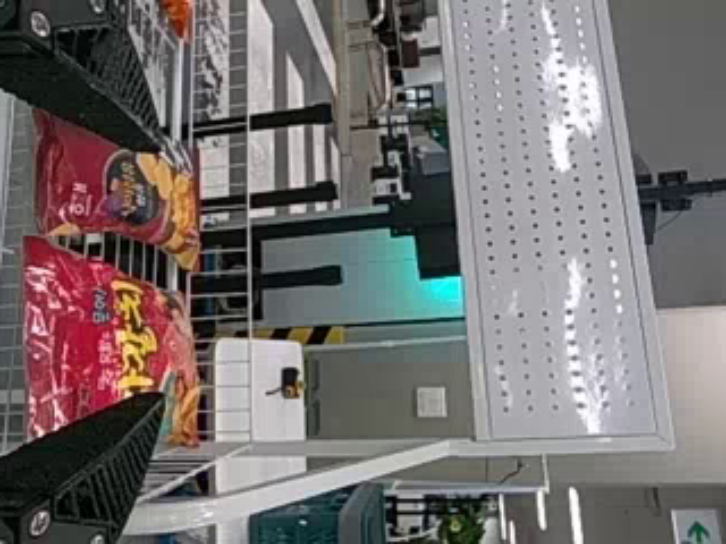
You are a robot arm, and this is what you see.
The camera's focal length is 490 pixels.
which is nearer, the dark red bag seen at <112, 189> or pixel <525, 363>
Looks like the dark red bag seen at <112, 189>.

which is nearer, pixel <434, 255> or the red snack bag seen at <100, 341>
Looks like the red snack bag seen at <100, 341>.

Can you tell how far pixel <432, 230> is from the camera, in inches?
58.5 inches from the camera.

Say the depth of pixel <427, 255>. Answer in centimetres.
It's 153.5 centimetres away.

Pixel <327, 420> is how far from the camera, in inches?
85.6 inches or so.

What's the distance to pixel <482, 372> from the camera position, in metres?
Depth: 0.515 metres.

